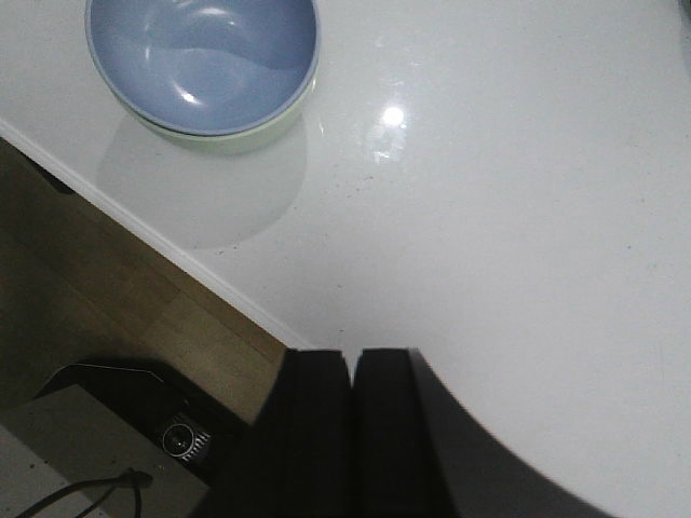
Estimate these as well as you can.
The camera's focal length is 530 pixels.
From where the picture was taken, the spot at (x=634, y=463) is about 32.1 cm away.
Of the spot at (x=130, y=317) and the spot at (x=555, y=125), the more distant from the viewpoint is the spot at (x=130, y=317).
Comparing the spot at (x=72, y=343) and the spot at (x=261, y=147), the more distant object is the spot at (x=72, y=343).
The range from the camera to the spot at (x=261, y=55) is 37.9 cm.
